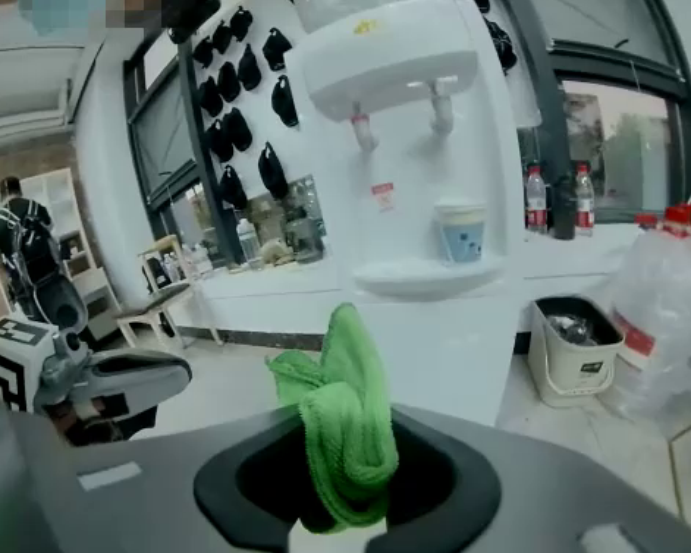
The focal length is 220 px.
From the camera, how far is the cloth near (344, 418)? 8.1 cm
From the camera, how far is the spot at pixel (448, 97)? 21.7 cm
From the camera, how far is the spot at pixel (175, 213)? 148.2 cm
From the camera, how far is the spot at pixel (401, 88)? 26.0 cm
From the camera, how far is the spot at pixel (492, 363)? 33.8 cm
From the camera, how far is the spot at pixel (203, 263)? 113.7 cm
